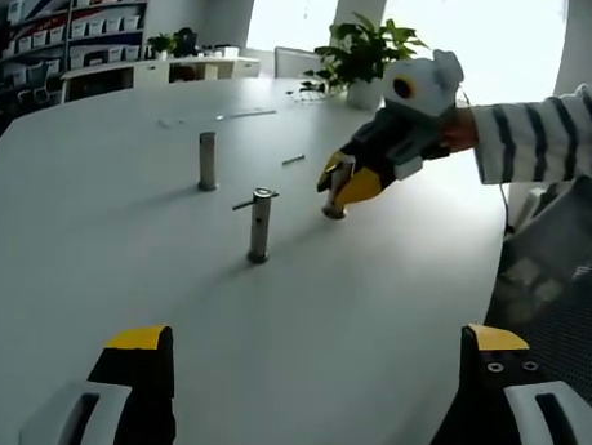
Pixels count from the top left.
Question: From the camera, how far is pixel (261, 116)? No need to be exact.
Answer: 24 inches

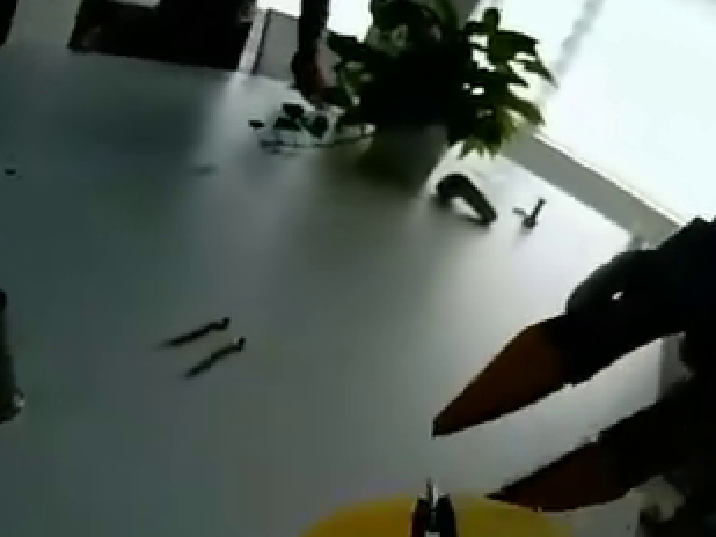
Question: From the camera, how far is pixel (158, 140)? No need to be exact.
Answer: 23 inches

